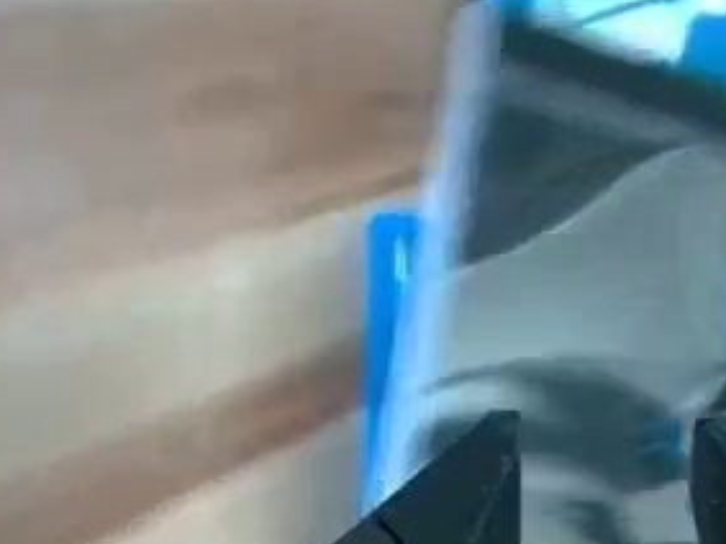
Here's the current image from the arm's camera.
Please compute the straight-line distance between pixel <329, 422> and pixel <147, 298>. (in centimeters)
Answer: 5.2 cm
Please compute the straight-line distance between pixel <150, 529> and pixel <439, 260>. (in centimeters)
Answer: 7.7 cm
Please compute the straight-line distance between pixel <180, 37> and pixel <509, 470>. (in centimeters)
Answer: 11.2 cm
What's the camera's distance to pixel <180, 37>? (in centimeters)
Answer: 16.5 cm
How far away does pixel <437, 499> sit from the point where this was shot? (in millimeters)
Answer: 79 mm
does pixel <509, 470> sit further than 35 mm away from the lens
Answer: yes
